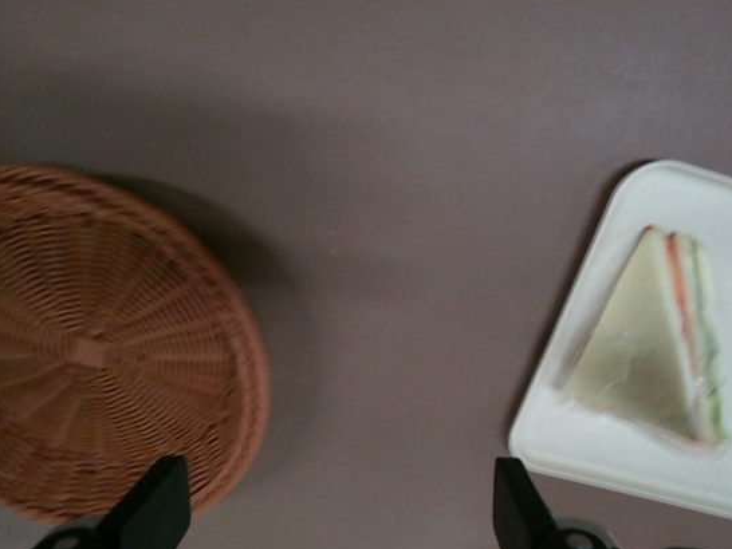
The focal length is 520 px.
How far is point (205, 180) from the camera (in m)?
0.373
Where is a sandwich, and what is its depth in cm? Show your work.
Location: (649, 350)
Opposite edges: (640, 426), (707, 268)
Apparent size = √((707 - 640)² + (426 - 268)²) = 172 px
Actual size ≈ 13.9 cm
Depth = focal length · actual size / apparent size = 520 · 13.9 / 172 = 42.0 cm
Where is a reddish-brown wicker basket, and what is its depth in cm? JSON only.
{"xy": [87, 344], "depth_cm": 41.0}
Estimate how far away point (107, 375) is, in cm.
41.9
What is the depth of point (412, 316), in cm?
40.8
